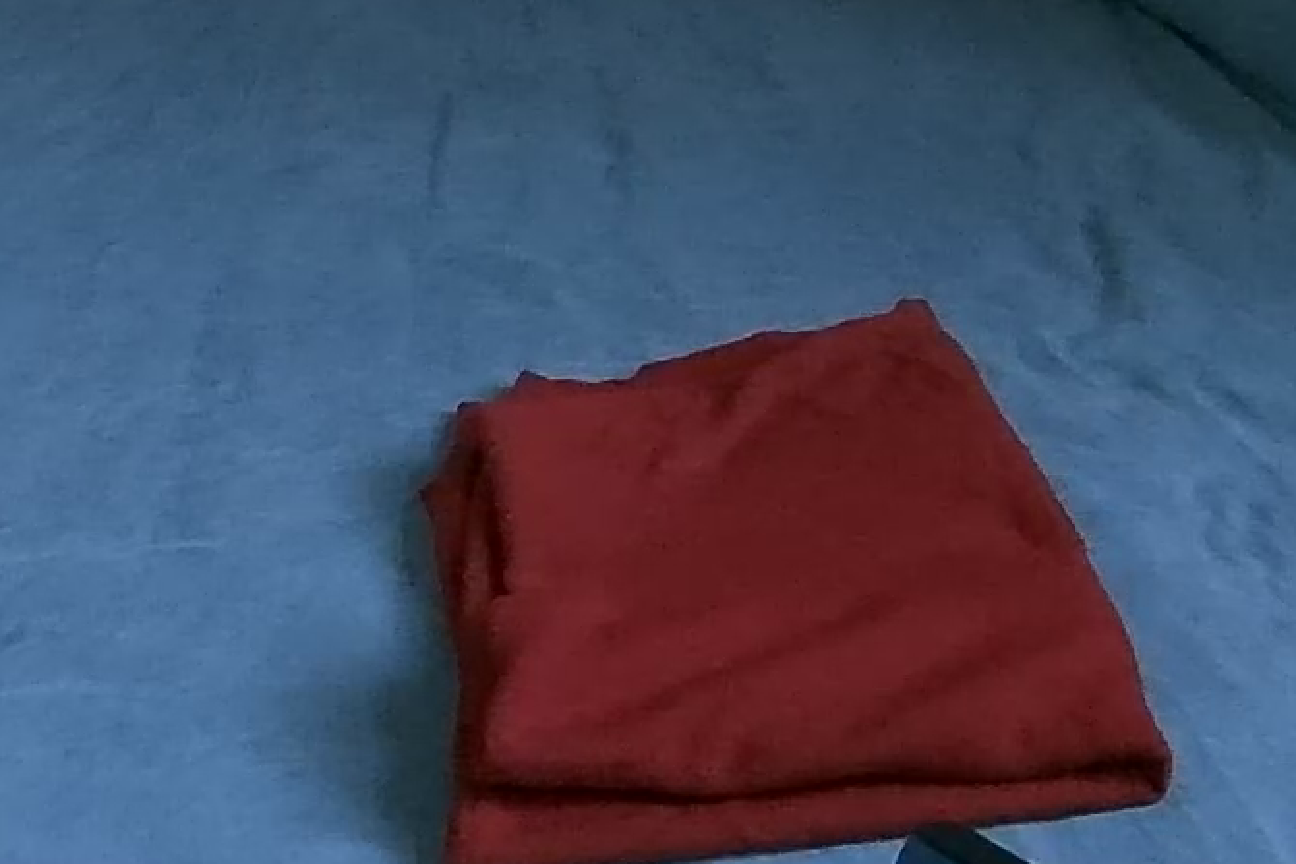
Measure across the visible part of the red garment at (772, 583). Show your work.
True size ≈ 22.0 cm
Edges: (449, 621), (1081, 548)
Size in pixels = √((1081 − 449)² + (621 − 548)²) = 636 px
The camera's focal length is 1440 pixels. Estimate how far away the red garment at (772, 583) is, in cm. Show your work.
Depth = focal length × true size / size in pixels = 1440 × 22.0 / 636 = 49.8 cm
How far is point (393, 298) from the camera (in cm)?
71.5
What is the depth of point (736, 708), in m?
0.43
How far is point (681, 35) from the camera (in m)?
1.06
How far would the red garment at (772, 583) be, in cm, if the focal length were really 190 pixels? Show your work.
Depth = focal length × true size / size in pixels = 190 × 22.0 / 636 = 6.6 cm
